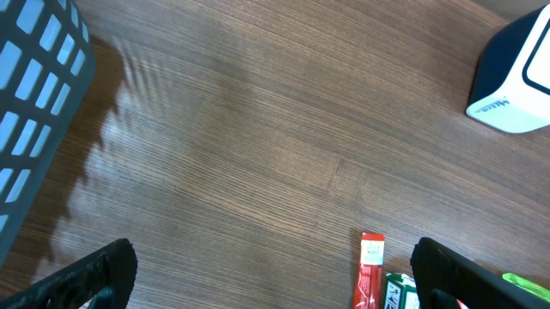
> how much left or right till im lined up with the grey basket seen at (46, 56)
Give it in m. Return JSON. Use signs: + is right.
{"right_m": -0.157}
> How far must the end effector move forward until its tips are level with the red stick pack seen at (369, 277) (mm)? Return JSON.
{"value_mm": 140}
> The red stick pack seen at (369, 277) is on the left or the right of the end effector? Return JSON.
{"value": "right"}
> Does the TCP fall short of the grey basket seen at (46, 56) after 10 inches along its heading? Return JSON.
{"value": false}
